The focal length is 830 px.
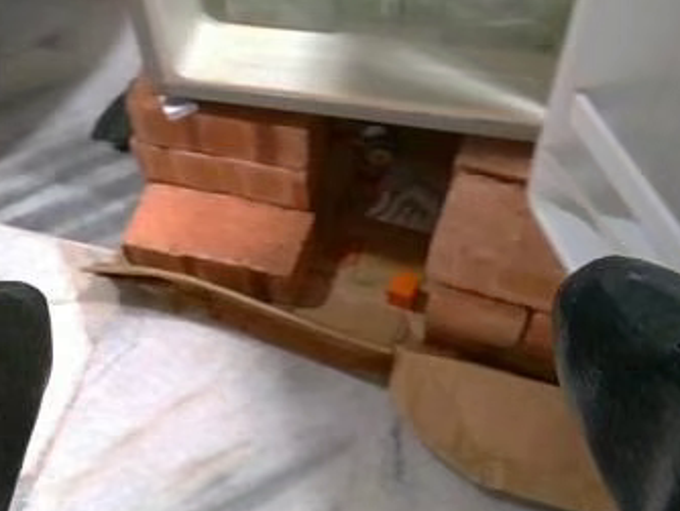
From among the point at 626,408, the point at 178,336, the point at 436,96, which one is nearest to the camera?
the point at 626,408

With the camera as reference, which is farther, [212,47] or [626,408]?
[212,47]

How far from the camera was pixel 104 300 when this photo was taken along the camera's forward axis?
0.952 m

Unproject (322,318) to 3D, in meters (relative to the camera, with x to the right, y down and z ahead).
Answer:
(-0.021, 0.072, 0.931)

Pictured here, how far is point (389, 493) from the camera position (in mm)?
822

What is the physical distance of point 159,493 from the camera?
819 mm

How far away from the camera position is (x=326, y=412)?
0.872 metres

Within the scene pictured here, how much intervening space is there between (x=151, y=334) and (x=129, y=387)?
0.069 meters

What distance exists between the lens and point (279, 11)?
83.2 cm

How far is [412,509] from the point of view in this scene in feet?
2.666

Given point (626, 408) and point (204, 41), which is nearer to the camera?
point (626, 408)

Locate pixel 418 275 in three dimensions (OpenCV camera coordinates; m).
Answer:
(0.087, 0.024, 0.951)

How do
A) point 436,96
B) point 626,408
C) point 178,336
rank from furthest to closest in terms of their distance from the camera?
point 178,336 → point 436,96 → point 626,408

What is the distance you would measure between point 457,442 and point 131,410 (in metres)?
0.344

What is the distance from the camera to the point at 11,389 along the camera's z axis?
8.6 cm

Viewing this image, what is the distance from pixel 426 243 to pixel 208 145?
278 mm

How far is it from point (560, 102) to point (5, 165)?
0.783 metres

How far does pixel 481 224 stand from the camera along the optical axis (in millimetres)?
786

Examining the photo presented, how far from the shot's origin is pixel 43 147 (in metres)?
1.095

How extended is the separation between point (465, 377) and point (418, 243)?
21.4cm

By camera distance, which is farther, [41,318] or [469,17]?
[469,17]

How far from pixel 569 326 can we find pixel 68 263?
0.956 m

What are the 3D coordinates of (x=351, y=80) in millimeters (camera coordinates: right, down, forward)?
(9, -169, 805)
